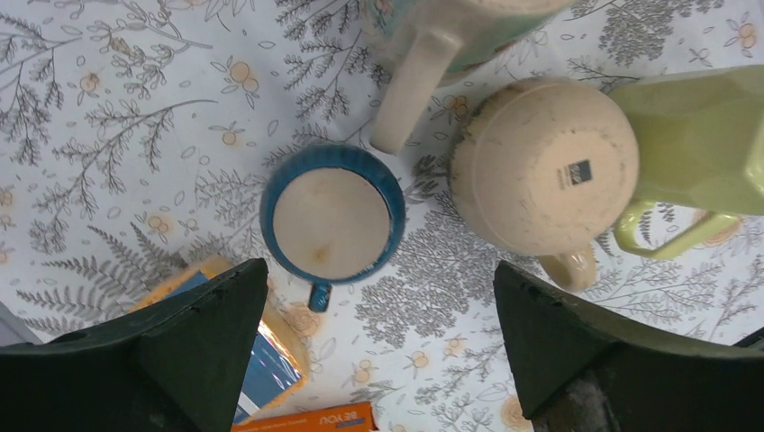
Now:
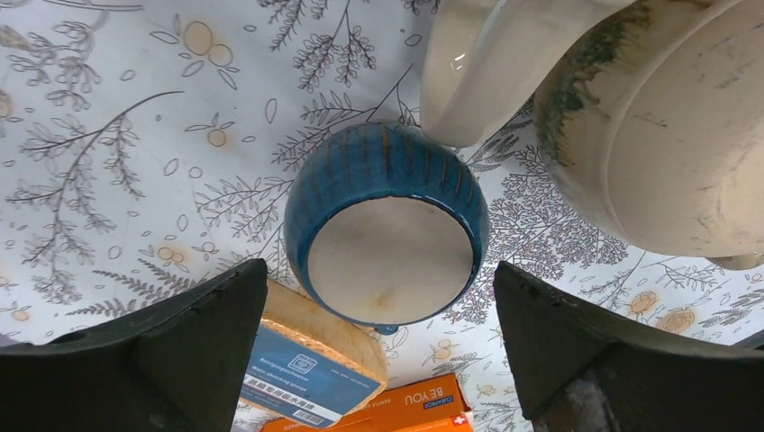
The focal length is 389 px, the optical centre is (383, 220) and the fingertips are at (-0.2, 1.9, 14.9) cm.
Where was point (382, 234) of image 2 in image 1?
[330, 196]
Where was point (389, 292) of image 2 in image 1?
[327, 248]
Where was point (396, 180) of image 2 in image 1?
[346, 161]
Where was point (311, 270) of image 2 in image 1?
[275, 217]
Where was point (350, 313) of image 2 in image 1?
[294, 260]
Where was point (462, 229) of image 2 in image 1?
[383, 204]
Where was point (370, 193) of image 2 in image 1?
[328, 164]
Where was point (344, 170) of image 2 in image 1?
[314, 155]
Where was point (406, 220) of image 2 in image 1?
[348, 188]
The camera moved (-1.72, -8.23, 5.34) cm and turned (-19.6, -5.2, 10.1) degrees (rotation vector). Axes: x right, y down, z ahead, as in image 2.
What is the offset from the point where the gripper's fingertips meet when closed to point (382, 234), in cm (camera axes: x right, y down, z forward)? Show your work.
In image 1: (330, 196)
Lens distortion: small
Corrected for the turn = (330, 196) rotated by (19.6, 5.2, -10.1) degrees = (347, 63)
Shift in y = 63 - 234 = -171 px
Pixels from centre = 63 - 220 = -157 px
Depth = (focal length * move down - pixels from centre * move ahead) / shift = (389 * (-8.23) - (-157) * 5.34) / (-171) = (-3201.47 - (-838.38)) / (-171) = -2363.09 / (-171) = 13.8 cm
Right of the camera = (x - centre x) * depth / focal length = (382 - 383) * 13.8 / 389 = 0.0 cm
Down from the camera = (y - centre y) * depth / focal length = (234 - 220) * 13.8 / 389 = 0.5 cm
Offset = (right, down, depth) - fingertips = (0.0, 0.5, 13.8) - (-0.2, 1.9, 14.9) = (0.2, -1.4, -1.1) cm
Between the fingers? maybe
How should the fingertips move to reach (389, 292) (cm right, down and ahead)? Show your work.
In image 1: (327, 248)
Lens distortion: small
Corrected for the turn = (327, 248) rotated by (19.6, 5.2, -10.1) degrees = (356, 120)
Shift in y = 120 - 292 = -172 px
Pixels from centre = 120 - 220 = -100 px
Depth = (focal length * move down - pixels from centre * move ahead) / shift = (389 * (-8.23) - (-100) * 5.34) / (-172) = (-3201.47 - (-534)) / (-172) = -2667.47 / (-172) = 15.5 cm
Right of the camera = (x - centre x) * depth / focal length = (389 - 383) * 15.5 / 389 = 0.2 cm
Down from the camera = (y - centre y) * depth / focal length = (292 - 220) * 15.5 / 389 = 2.9 cm
Offset = (right, down, depth) - fingertips = (0.2, 2.9, 15.5) - (-0.2, 1.9, 14.9) = (0.4, 1.0, 0.6) cm
Between the fingers? maybe
